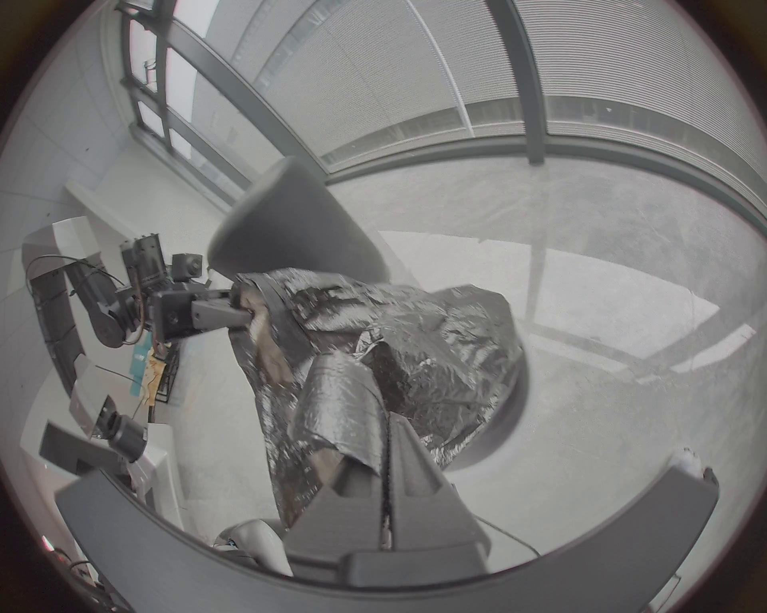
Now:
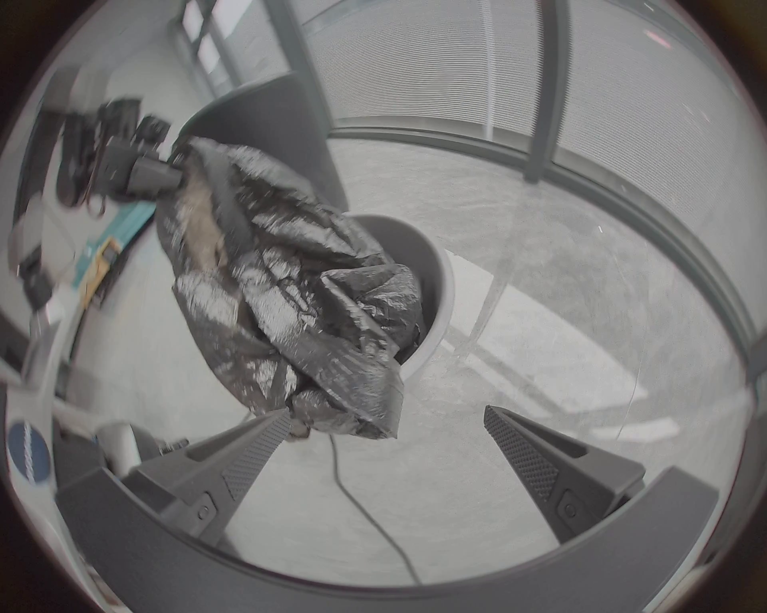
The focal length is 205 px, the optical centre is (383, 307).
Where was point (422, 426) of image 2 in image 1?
[522, 441]
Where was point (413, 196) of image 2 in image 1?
[437, 223]
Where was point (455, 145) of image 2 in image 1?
[450, 152]
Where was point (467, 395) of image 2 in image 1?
[552, 403]
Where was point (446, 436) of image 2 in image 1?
[544, 443]
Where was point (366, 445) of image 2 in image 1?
[478, 471]
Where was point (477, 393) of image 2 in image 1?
[561, 399]
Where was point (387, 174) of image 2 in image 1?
[401, 207]
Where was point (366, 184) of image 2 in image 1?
[387, 224]
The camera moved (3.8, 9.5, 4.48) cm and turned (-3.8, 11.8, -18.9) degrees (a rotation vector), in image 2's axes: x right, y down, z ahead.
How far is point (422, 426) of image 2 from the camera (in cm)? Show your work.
In image 1: (522, 441)
Lens distortion: too large to triangulate
Depth by eye ≈ 31.5 cm
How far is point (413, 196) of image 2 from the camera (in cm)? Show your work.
In image 1: (437, 223)
Lens distortion: too large to triangulate
Depth by eye ≈ 64.7 cm
